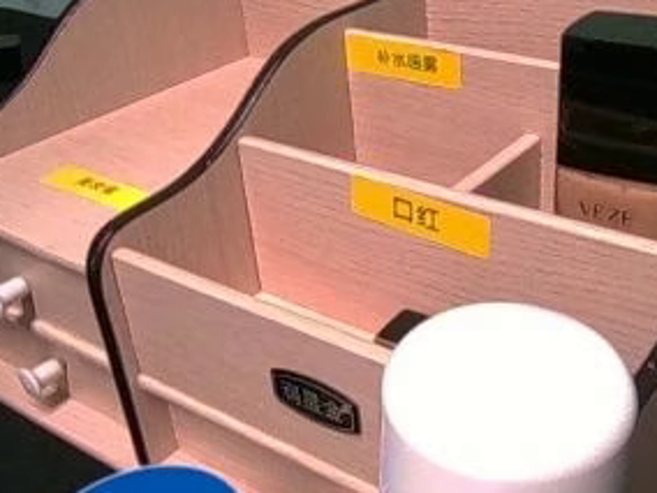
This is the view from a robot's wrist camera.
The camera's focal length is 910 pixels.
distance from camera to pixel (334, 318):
12.4 inches.
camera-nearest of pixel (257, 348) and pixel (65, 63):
Pixel (257, 348).
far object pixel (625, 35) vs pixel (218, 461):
Pixel (218, 461).
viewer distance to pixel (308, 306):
12.7 inches.
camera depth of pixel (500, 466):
4.3 inches.
